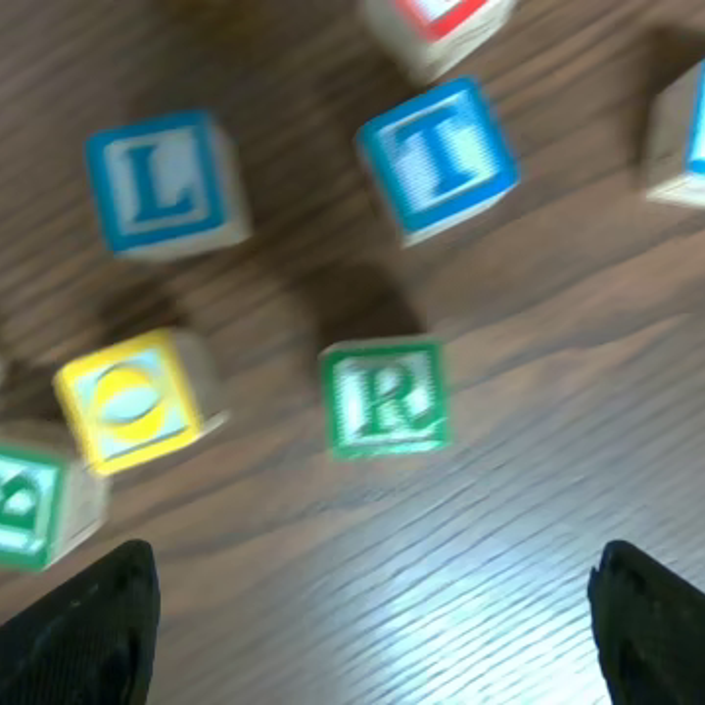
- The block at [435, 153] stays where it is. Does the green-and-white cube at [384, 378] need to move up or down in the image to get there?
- Up.
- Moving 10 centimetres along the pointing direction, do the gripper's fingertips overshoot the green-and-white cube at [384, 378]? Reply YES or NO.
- YES.
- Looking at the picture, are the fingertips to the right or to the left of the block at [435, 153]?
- Left.
